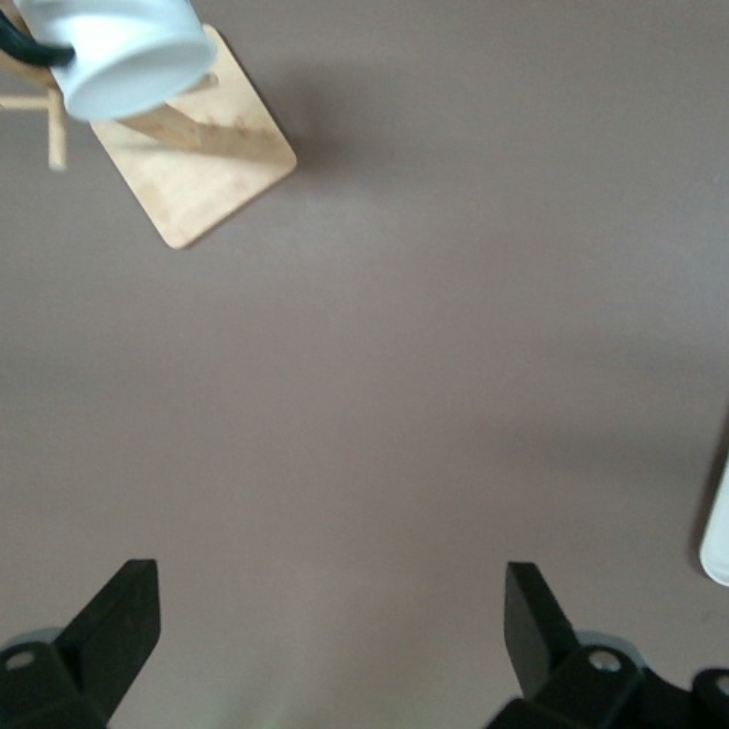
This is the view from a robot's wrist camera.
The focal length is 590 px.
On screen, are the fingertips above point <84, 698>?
Yes.
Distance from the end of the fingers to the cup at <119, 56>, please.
Roughly 11.5in.
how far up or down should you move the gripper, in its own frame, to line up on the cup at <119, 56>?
Up by 8.4in.
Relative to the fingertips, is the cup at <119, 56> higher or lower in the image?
Higher.
